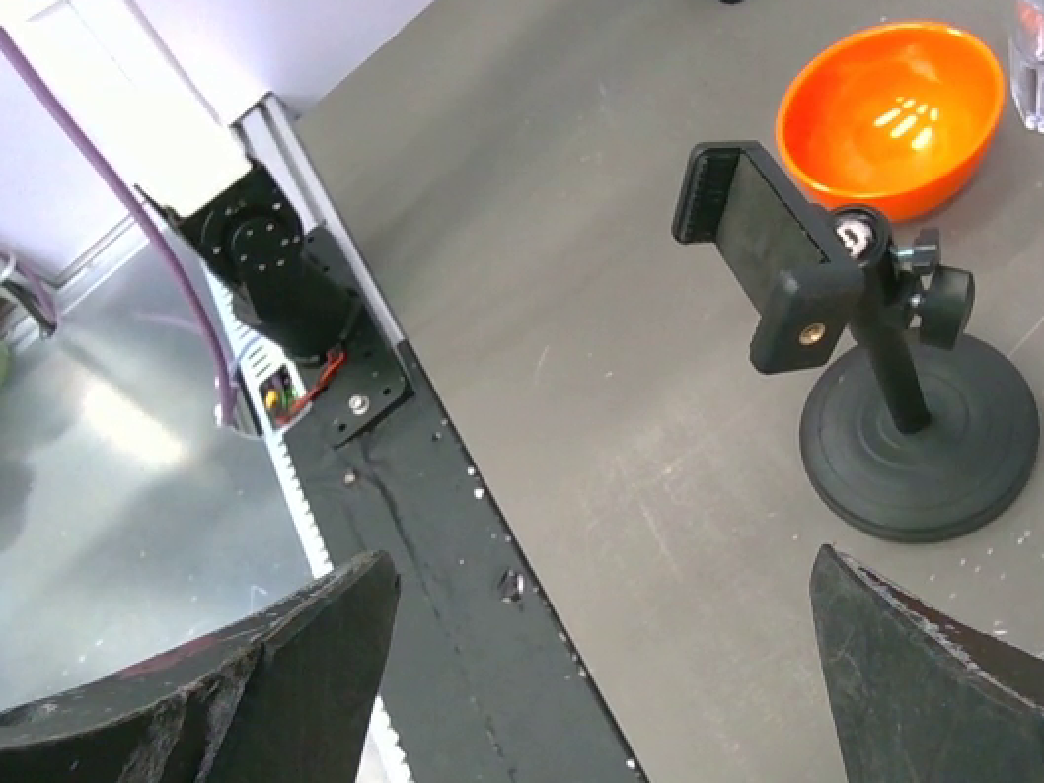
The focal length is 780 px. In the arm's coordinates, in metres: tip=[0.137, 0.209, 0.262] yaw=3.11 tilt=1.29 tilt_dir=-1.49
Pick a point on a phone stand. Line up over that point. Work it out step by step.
Phone stand: pixel (920, 427)
Spot straight below the gripper: (804, 697)
Gap right in the image ≈ 0.070 m
Gap up in the image ≈ 0.120 m
Image right, in the arm's axes = (cos(yaw), sin(yaw)) = (cos(3.11), sin(3.11)) = (-1.000, 0.032)
Image up, in the arm's axes = (-sin(yaw), cos(yaw)) = (-0.032, -1.000)
Move = gap right × image right + gap up × image up = 0.070 × (-1.000, 0.032) + 0.120 × (-0.032, -1.000) = (-0.074, -0.118) m
New position = tip + move = (0.137, 0.209) + (-0.074, -0.118) = (0.063, 0.091) m
Length of the move = √((-0.074)² + (-0.118)²) = 0.139 m
Lined up before the move (within 0.02 m)? 0.139 ≥ 0.02, so no
